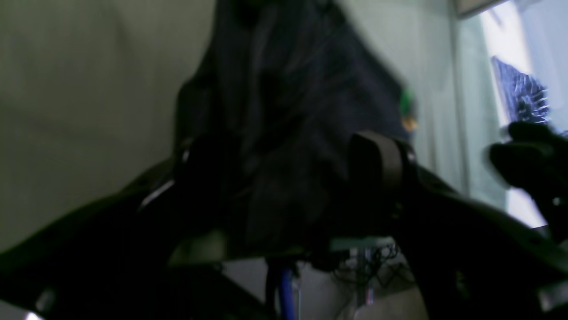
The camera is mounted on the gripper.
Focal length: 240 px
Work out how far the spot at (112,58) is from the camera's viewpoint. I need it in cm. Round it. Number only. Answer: 14
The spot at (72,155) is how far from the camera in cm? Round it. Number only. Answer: 12
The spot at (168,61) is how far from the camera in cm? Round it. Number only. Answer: 16
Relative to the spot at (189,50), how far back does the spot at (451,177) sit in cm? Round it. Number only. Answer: 22
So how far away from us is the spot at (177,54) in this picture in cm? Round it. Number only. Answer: 16
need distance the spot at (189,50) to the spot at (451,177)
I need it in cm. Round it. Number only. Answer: 41
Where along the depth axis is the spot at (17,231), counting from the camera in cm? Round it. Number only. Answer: 11
